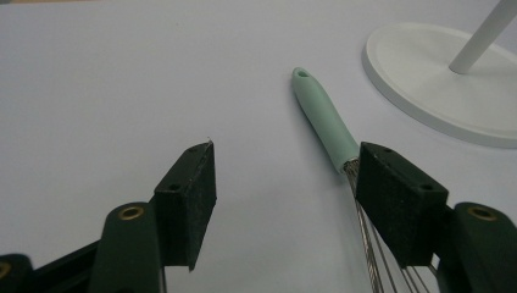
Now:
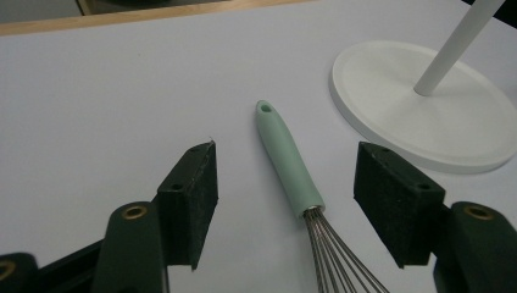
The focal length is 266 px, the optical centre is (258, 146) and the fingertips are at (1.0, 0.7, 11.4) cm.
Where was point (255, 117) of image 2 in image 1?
[290, 83]
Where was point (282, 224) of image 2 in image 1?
[321, 177]
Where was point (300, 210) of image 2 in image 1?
[340, 162]
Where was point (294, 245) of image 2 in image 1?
[335, 200]
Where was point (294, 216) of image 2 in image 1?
[334, 169]
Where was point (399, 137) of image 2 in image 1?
[435, 109]
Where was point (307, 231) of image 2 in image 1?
[349, 184]
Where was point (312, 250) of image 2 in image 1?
[356, 206]
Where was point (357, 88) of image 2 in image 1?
[392, 63]
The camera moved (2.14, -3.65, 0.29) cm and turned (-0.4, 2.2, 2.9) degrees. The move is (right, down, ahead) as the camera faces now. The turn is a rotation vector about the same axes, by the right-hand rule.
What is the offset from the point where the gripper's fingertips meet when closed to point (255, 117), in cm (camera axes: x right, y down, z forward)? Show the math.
Match in image 1: (290, 83)
Lens distortion: small
Corrected for the turn = (290, 83) rotated by (0.4, -2.2, -2.9) degrees = (276, 80)
Disparity in y = 80 − 117 = -37 px
Pixels from centre = 80 − 146 = -66 px
Depth = (focal length × move down − pixels from centre × move ahead) ÷ disparity = (266 × (-3.65) − (-66) × 0.29) ÷ (-37) = (-970.9 − (-19.14)) ÷ (-37) = -951.76 ÷ (-37) = 25.7 cm
Right of the camera = (x − centre x) × depth ÷ focal length = (255 − 258) × 25.7 ÷ 266 = -0.3 cm
Down from the camera = (y − centre y) × depth ÷ focal length = (117 − 146) × 25.7 ÷ 266 = -2.8 cm
Offset = (right, down, depth) − fingertips = (-0.3, -2.8, 25.7) − (1.0, 0.7, 11.4) = (-1.3, -3.5, 14.3) cm
If I closed now, would that point be between the fingertips? no
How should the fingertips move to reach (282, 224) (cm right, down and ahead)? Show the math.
Match in image 1: (321, 177)
Lens distortion: small
Corrected for the turn = (321, 177) rotated by (0.4, -2.2, -2.9) degrees = (312, 172)
Disparity in y = 172 − 224 = -52 px
Pixels from centre = 172 − 146 = 26 px
Depth = (focal length × move down − pixels from centre × move ahead) ÷ disparity = (266 × (-3.65) − 26 × 0.29) ÷ (-52) = (-970.9 − 7.54) ÷ (-52) = -978.44 ÷ (-52) = 18.8 cm
Right of the camera = (x − centre x) × depth ÷ focal length = (282 − 258) × 18.8 ÷ 266 = 1.7 cm
Down from the camera = (y − centre y) × depth ÷ focal length = (224 − 146) × 18.8 ÷ 266 = 5.5 cm
Offset = (right, down, depth) − fingertips = (1.7, 5.5, 18.8) − (1.0, 0.7, 11.4) = (0.7, 4.8, 7.4) cm
If I closed now, would that point be between the fingertips? no
